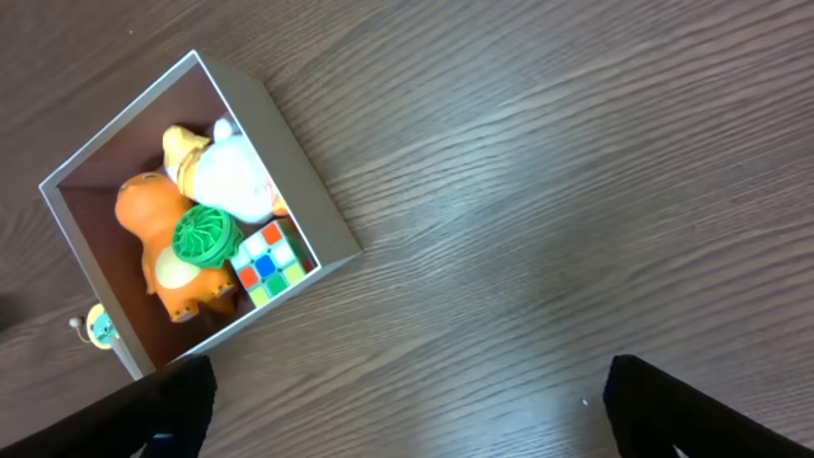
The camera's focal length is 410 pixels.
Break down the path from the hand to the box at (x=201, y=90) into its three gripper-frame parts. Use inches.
6.8 left / 1.3 up / 11.5 forward
